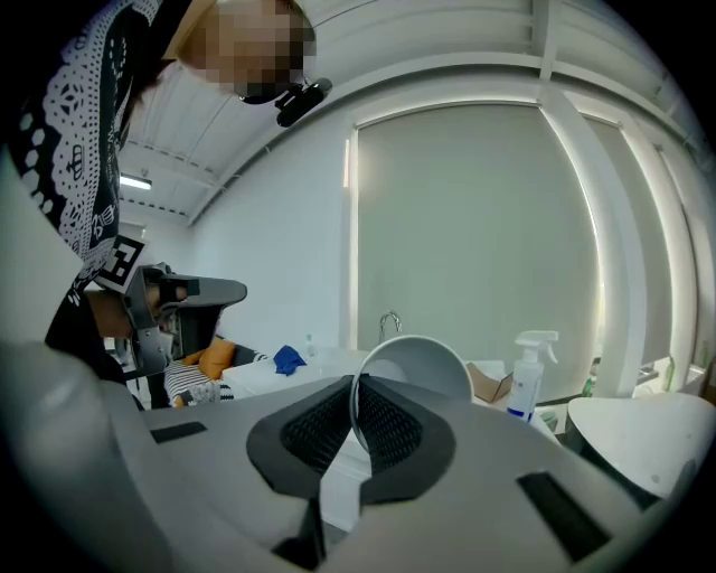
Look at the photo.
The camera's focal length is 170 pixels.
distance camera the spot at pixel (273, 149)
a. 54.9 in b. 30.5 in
a
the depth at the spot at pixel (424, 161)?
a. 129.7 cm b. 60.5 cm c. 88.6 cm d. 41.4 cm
c
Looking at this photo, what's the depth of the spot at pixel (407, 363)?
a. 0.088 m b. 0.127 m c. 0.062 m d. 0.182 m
b
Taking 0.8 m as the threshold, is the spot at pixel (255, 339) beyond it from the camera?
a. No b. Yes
b
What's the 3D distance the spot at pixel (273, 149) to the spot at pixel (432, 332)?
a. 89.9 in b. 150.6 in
a
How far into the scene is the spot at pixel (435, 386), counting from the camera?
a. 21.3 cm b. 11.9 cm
b
